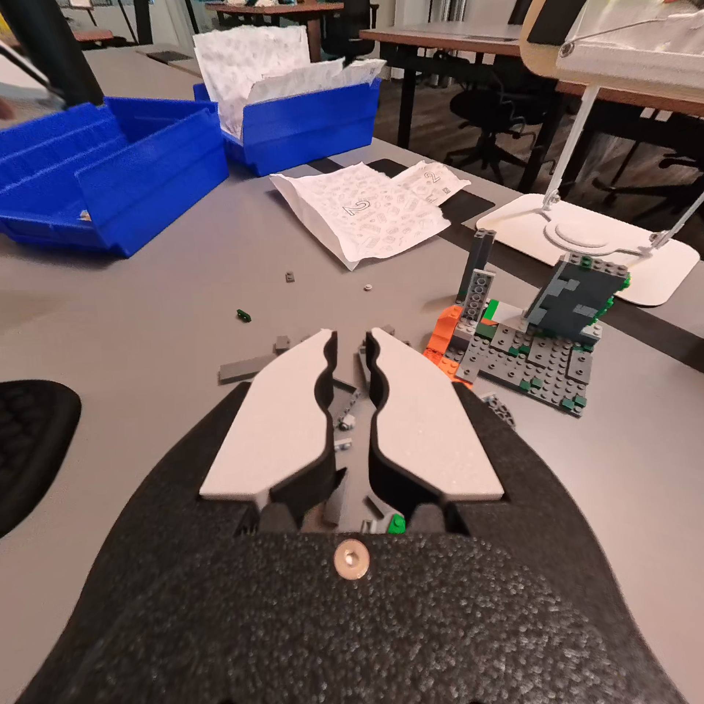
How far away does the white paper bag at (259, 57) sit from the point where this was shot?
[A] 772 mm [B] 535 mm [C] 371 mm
[B] 535 mm
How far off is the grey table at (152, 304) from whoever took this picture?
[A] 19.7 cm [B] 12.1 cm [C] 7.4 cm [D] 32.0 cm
[D] 32.0 cm
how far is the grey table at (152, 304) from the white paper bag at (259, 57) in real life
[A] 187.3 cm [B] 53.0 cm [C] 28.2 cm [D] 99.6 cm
[B] 53.0 cm
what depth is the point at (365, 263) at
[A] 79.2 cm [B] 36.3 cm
[B] 36.3 cm
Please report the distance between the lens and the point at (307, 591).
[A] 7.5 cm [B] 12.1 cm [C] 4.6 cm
[C] 4.6 cm
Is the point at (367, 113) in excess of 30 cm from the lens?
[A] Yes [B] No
[A] Yes
